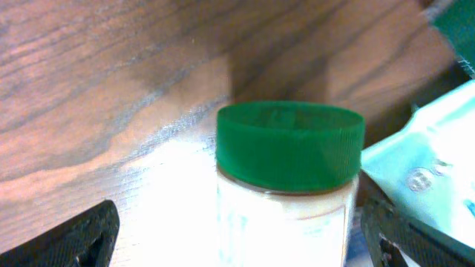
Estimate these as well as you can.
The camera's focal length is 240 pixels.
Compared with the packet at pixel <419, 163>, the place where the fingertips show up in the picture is lower.
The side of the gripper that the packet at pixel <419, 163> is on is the right.
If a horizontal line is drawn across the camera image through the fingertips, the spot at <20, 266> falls below it.
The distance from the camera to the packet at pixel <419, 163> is 5.4 inches.
